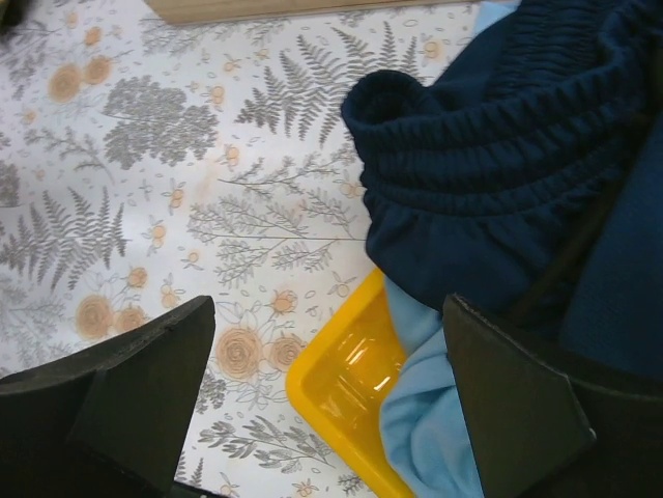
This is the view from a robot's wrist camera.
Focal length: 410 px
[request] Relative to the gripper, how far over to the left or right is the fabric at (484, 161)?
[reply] With respect to the gripper tips, the lateral displacement of the fabric at (484, 161) is 5.8 cm to the right.
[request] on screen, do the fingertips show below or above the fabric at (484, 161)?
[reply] The fingertips appear below the fabric at (484, 161) in the photo.
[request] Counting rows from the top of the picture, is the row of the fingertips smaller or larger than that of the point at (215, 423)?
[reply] The row number is smaller for the fingertips.
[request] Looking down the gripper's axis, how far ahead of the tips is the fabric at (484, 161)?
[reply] The forward distance from the fingertips along the approach axis to the fabric at (484, 161) is 4.3 cm.
